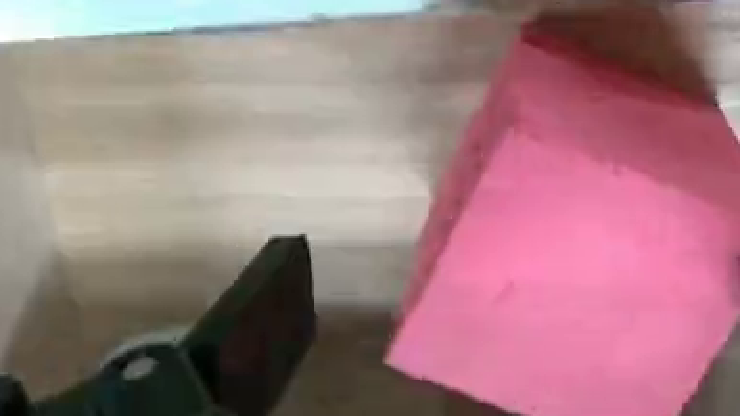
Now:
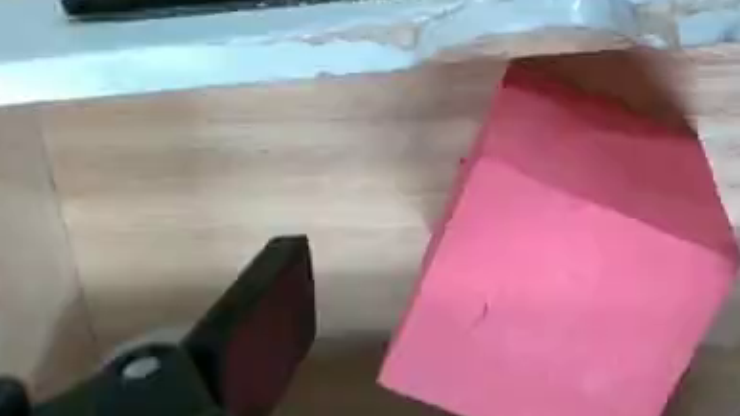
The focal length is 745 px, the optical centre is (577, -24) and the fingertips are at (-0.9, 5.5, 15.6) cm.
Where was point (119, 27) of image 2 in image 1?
out of view
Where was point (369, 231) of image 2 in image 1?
[371, 200]
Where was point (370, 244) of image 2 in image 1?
[373, 214]
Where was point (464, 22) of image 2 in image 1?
out of view
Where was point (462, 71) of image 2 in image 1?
[473, 32]
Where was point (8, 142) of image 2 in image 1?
out of view
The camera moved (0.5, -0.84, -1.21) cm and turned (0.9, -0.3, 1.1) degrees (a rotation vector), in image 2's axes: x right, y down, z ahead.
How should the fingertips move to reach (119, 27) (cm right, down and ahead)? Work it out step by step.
In image 1: out of view, so can't triangulate
Depth ≈ 15.3 cm
Right of the camera = (x - centre x) · depth / focal length = (119 - 577) · 15.3 / 745 = -9.4 cm
Down from the camera = (y - centre y) · depth / focal length = (27 - (-24)) · 15.3 / 745 = 1.0 cm
From the fingertips = (right, down, depth) - fingertips = (-9.4, 1.0, 15.3) - (-0.9, 5.5, 15.6) = (-8.5, -4.5, -0.3) cm
Would the fingertips close on that exact spot? no
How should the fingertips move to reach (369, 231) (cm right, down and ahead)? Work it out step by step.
In image 1: (371, 200)
Lens distortion: small
Without the rotation = (371, 200) rotated by (-0.9, 0.3, -1.1) degrees = (379, 216)
Parallax in y = 216 - 231 = -15 px
Pixels from centre = 216 - (-24) = 240 px
Depth = (focal length · move down - pixels from centre · move ahead) / parallax = (745 · (-0.84) - 240 · (-1.21)) / (-15) = (-625.8 - (-290.4)) / (-15) = -335.4 / (-15) = 22.4 cm
Right of the camera = (x - centre x) · depth / focal length = (369 - 577) · 22.4 / 745 = -6.3 cm
Down from the camera = (y - centre y) · depth / focal length = (231 - (-24)) · 22.4 / 745 = 7.7 cm
From the fingertips = (right, down, depth) - fingertips = (-6.3, 7.7, 22.4) - (-0.9, 5.5, 15.6) = (-5.4, 2.2, 6.8) cm
Would the fingertips close on that exact spot? no
